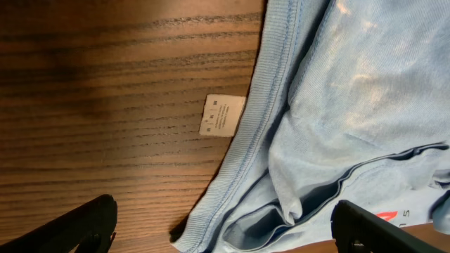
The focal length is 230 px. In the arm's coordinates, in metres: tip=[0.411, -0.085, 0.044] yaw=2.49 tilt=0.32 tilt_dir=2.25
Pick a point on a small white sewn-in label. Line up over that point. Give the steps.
Small white sewn-in label: at (223, 105)
Where the gripper would land: (197, 140)
Gap right in the image ≈ 0.016 m
Gap up in the image ≈ 0.021 m
Image right, in the arm's axes = (cos(yaw), sin(yaw)) = (cos(2.49), sin(2.49)) = (-0.795, 0.606)
Image up, in the arm's axes = (-sin(yaw), cos(yaw)) = (-0.606, -0.795)
Move = gap right * image right + gap up * image up = 0.016 * (-0.795, 0.606) + 0.021 * (-0.606, -0.795) = (-0.025, -0.007) m
Goal = tip + move = (0.411, -0.085) + (-0.025, -0.007) = (0.386, -0.092) m
Distance to move = sqrt((-0.025)^2 + (-0.007)^2) = 0.026 m
Lined up already (within 0.02 m)? 0.026 >= 0.02, so no
